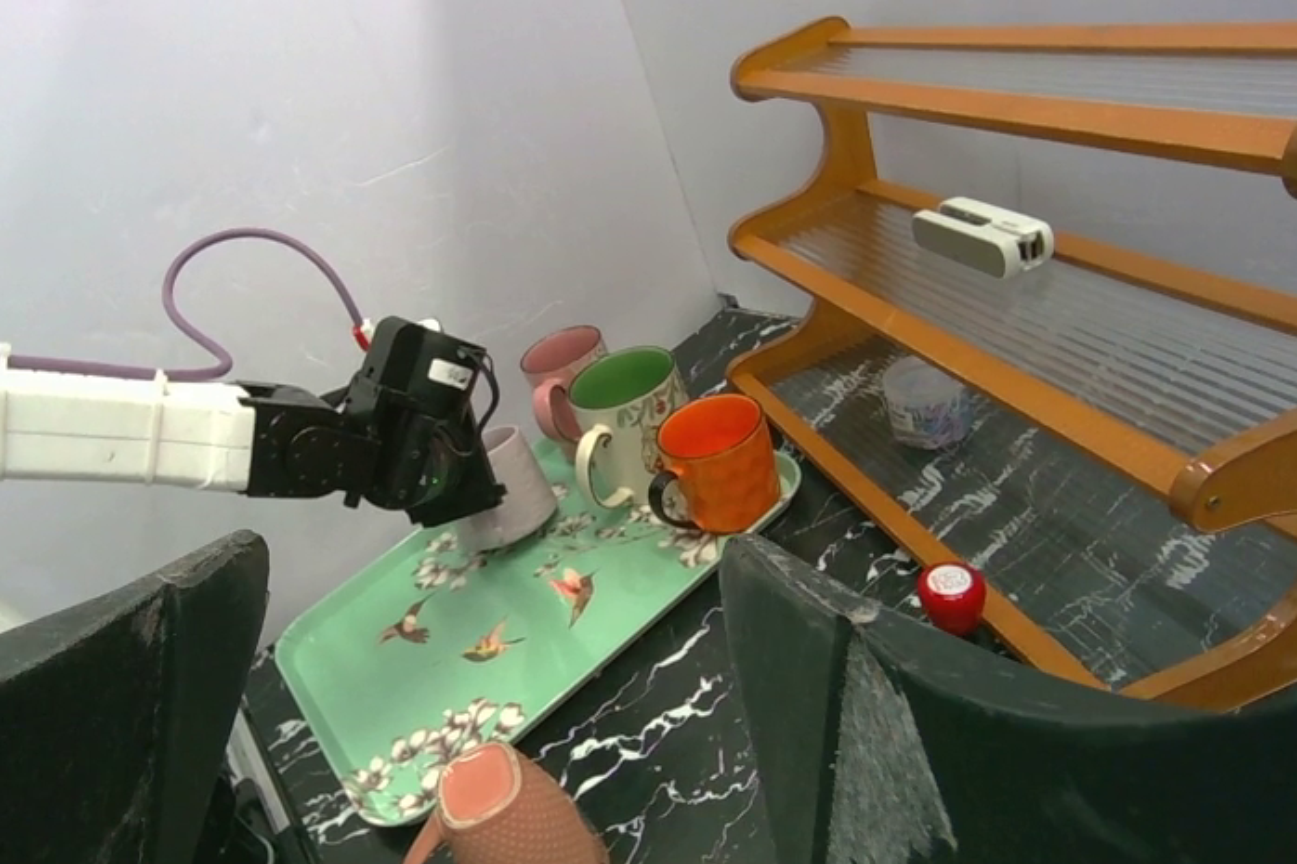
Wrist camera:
### Does the green tray seen at (407, 695) appear to the left or to the right of the orange mug in the frame?
A. left B. right
A. left

### To get to the pink handle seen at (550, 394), does the green tray seen at (407, 695) need to travel up or down in the frame?
A. down B. up
B. up

### If the robot picked up the orange mug, which way would it have to carry it in the image to reach the green tray seen at (407, 695), down or up?
A. down B. up
A. down

### Is the orange mug under 4.6 centimeters across?
A. No B. Yes
A. No

